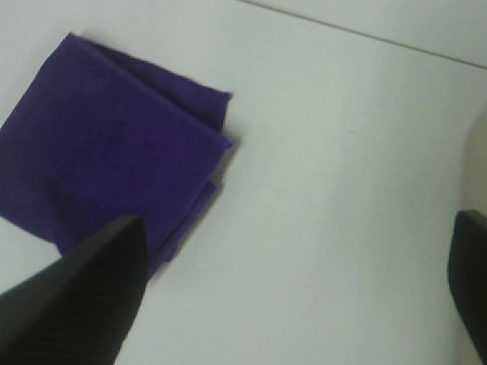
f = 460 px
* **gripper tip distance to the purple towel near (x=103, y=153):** 28.4 centimetres
